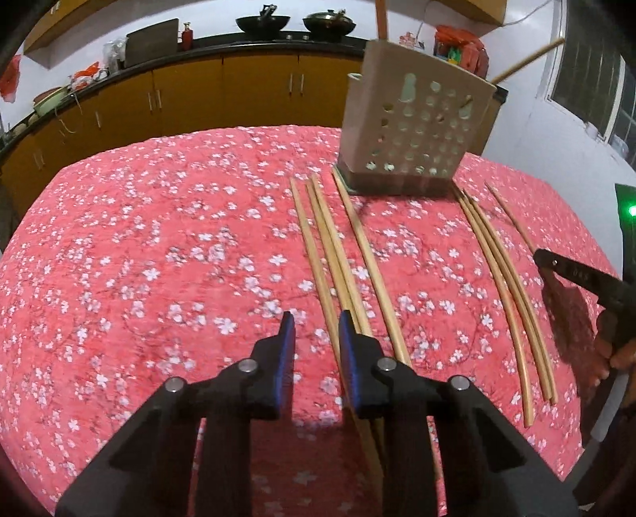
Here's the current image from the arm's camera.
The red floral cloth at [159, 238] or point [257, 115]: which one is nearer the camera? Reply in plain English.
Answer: Depth-wise, of the red floral cloth at [159, 238] and point [257, 115], the nearer is the red floral cloth at [159, 238].
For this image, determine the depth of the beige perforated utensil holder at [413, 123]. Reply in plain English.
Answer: The range from the camera to the beige perforated utensil holder at [413, 123] is 6.7 inches.
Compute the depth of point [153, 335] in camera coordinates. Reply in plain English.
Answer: The distance from the camera to point [153, 335] is 4.6 inches.
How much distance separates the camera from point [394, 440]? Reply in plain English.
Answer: From where the picture was taken, point [394, 440] is about 1.9 inches away.
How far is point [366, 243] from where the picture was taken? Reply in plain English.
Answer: The camera depth at point [366, 243] is 6.8 inches.
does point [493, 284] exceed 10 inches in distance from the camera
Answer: No
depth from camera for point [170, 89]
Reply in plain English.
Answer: The camera depth at point [170, 89] is 33.4 inches.
